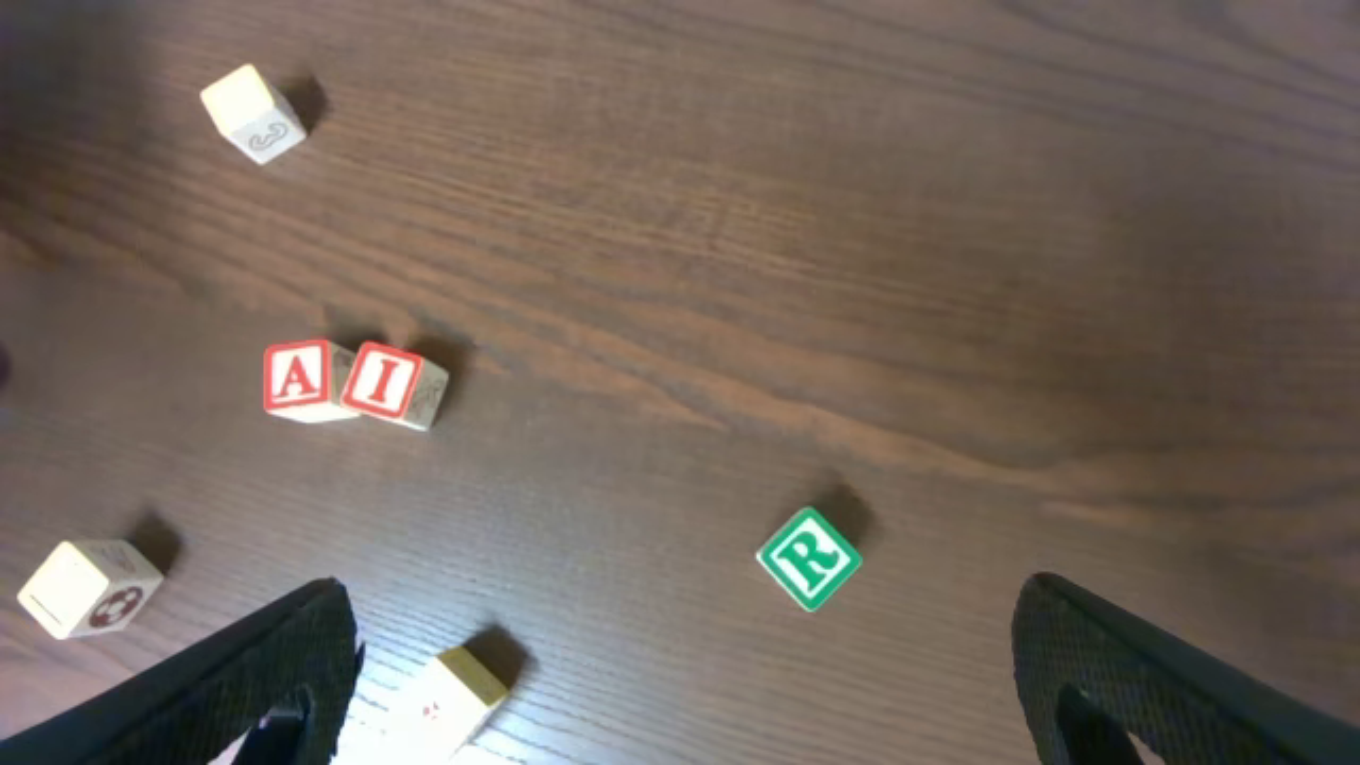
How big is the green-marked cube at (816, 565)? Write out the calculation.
True size ≈ 3.1 cm
Endpoints: (779, 529), (838, 587)
Size in pixels = √((838 - 779)² + (587 - 529)²) = 83 px
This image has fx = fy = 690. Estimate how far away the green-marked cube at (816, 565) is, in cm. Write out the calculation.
Depth = focal length × true size / size in pixels = 690 × 3.1 / 83 = 25.8 cm
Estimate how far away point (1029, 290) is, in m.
0.317
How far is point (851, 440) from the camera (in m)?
0.307
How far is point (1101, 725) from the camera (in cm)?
7.6
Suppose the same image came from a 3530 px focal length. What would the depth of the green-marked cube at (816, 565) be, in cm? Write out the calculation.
Depth = focal length × true size / size in pixels = 3530 × 3.1 / 83 = 131.8 cm
